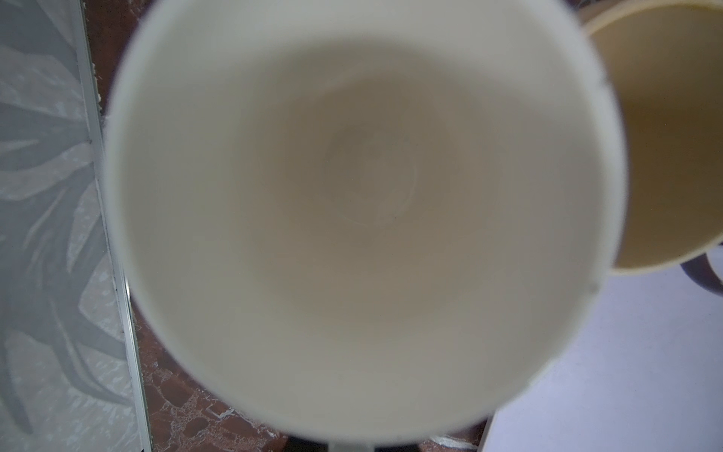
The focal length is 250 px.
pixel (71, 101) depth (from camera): 25.2 cm
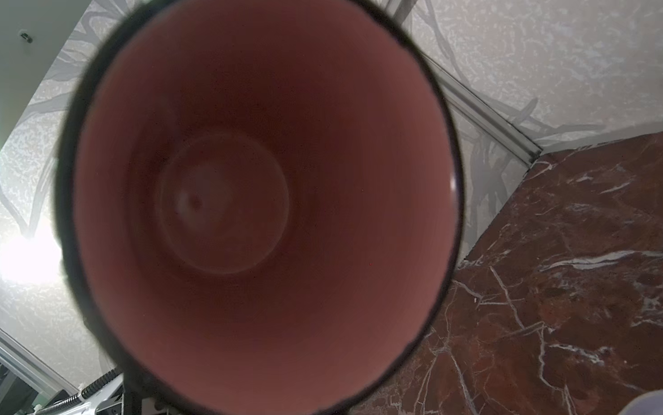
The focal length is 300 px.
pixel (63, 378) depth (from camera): 60.8 cm
